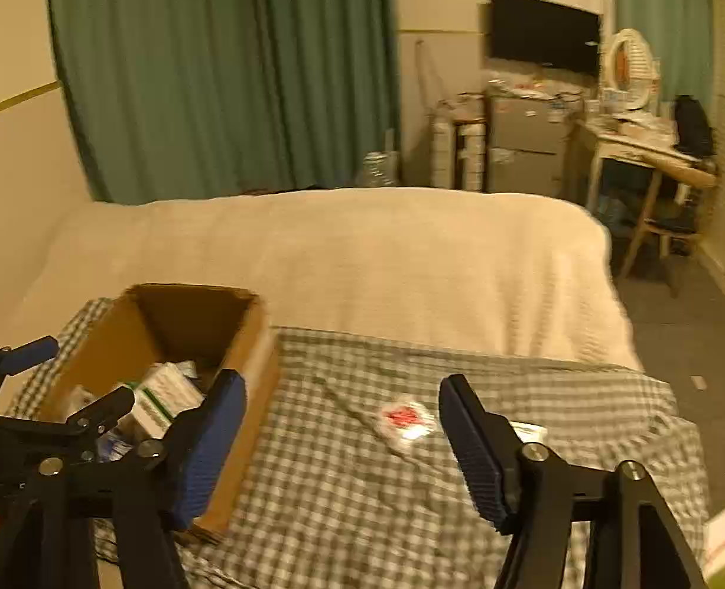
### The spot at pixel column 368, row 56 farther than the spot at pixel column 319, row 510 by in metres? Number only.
1.56

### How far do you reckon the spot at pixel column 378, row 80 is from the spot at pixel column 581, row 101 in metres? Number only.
1.28

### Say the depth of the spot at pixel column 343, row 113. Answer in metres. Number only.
2.18

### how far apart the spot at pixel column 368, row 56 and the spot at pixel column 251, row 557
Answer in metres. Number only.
2.39

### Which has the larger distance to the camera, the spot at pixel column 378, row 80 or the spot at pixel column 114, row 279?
spot at pixel column 378, row 80

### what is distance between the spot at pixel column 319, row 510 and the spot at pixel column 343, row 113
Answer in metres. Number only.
2.32

